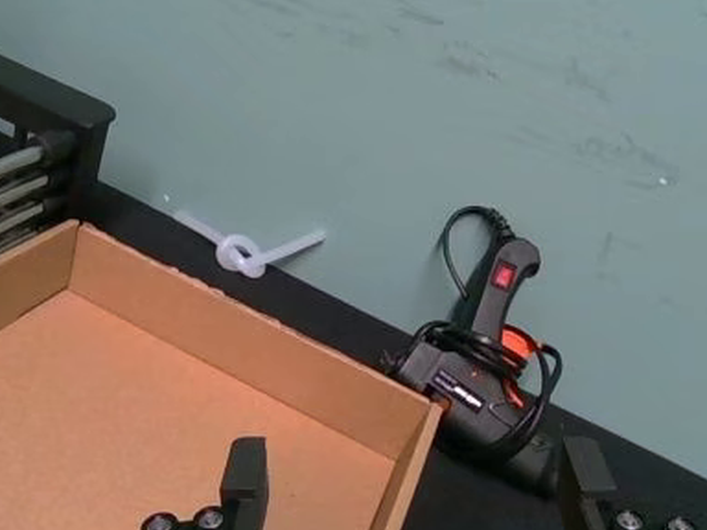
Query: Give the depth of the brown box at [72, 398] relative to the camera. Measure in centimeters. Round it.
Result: 32 centimeters
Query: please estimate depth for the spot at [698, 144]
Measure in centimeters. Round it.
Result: 35 centimeters
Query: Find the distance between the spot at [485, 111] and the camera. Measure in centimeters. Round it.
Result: 38 centimeters
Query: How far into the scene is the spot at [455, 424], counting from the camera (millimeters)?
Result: 353 millimeters
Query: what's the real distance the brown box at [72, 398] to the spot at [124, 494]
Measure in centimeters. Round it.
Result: 6 centimeters
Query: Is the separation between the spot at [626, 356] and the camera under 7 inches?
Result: No
